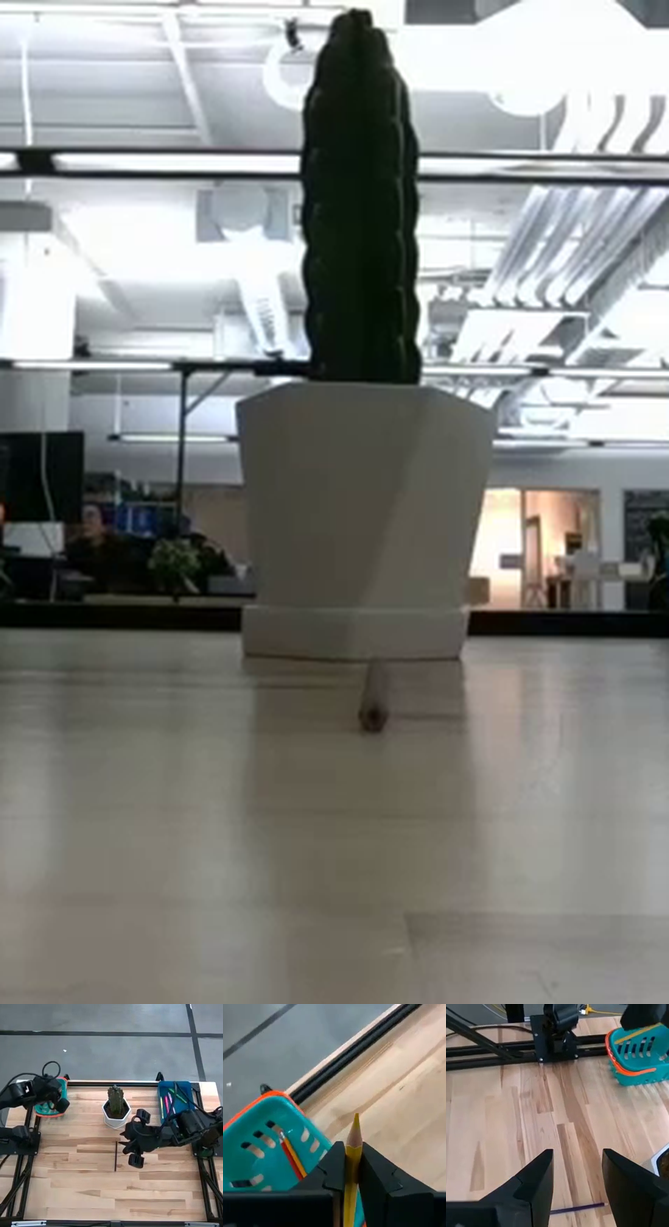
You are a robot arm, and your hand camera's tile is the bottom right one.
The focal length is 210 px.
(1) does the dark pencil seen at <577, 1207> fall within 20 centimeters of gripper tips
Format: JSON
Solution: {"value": false}
